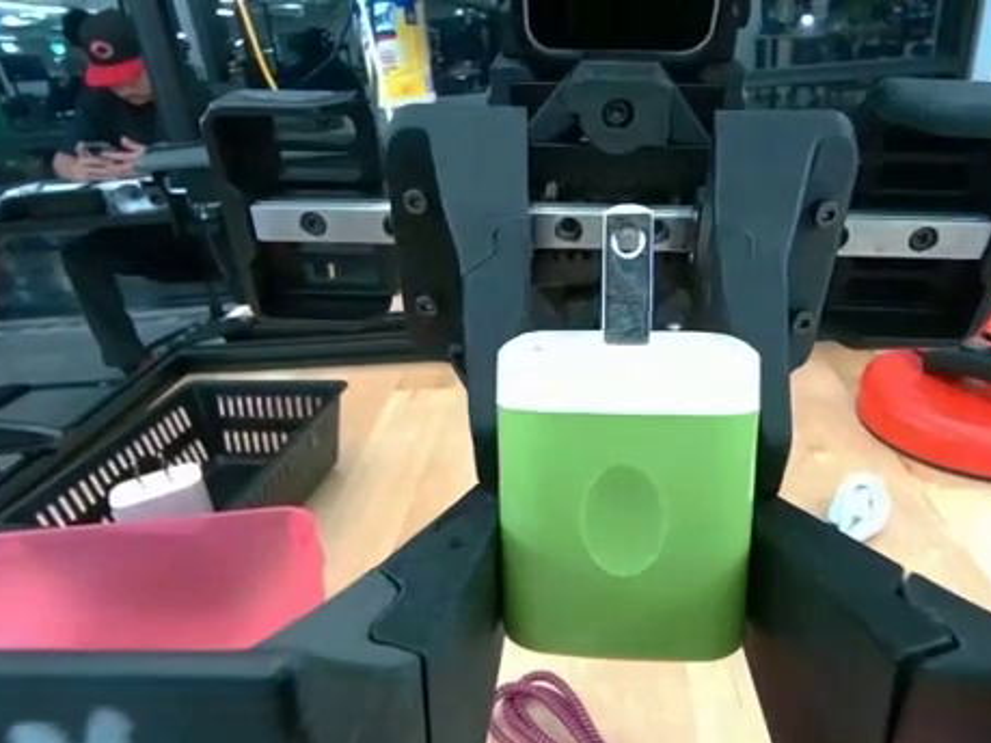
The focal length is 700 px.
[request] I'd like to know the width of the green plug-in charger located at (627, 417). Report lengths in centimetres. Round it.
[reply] About 3 cm.
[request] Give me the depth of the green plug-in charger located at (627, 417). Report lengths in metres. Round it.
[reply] About 0.08 m.
